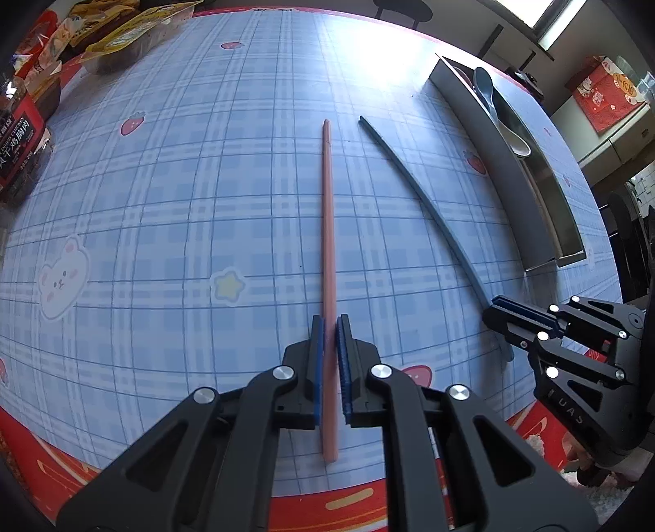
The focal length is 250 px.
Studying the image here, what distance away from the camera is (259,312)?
0.415ft

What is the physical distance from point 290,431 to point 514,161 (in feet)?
0.861

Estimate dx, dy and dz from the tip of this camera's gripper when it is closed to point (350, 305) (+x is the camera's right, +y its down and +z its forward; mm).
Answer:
(13, -12, 7)

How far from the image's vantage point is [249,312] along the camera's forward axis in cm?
12.5

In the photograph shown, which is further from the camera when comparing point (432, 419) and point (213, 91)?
point (213, 91)

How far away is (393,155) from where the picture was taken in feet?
0.582

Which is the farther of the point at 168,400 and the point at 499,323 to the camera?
the point at 499,323

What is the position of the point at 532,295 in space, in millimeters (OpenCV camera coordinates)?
(186, 29, 172)

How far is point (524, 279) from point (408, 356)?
0.460ft

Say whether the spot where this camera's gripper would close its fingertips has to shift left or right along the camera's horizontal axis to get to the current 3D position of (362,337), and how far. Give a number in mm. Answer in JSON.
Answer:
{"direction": "right", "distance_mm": 19}

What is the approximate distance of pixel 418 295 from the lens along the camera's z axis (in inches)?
5.81

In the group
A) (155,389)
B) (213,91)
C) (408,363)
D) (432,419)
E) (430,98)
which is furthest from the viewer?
(430,98)

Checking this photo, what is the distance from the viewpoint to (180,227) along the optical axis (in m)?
0.130

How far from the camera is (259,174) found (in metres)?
0.151

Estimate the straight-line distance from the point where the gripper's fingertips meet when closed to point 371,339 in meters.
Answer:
0.026

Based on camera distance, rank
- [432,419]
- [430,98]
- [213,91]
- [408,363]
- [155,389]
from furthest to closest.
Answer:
[430,98]
[213,91]
[408,363]
[155,389]
[432,419]

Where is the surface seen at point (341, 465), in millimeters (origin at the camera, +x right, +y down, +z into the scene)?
(8, 113, 107)

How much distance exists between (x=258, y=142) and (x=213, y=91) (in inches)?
3.42

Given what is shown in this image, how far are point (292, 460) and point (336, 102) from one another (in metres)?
0.262

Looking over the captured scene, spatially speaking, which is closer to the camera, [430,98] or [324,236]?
[324,236]

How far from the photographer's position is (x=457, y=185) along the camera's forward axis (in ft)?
0.612

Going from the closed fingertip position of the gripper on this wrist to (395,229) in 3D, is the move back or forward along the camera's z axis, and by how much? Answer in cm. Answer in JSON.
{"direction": "forward", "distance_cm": 2.8}

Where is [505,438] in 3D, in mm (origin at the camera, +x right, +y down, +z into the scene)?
(47, 46, 41)

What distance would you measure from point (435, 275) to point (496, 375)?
9.3cm

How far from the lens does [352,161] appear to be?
0.169m

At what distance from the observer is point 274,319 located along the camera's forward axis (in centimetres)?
12.7

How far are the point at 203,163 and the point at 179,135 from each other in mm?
42
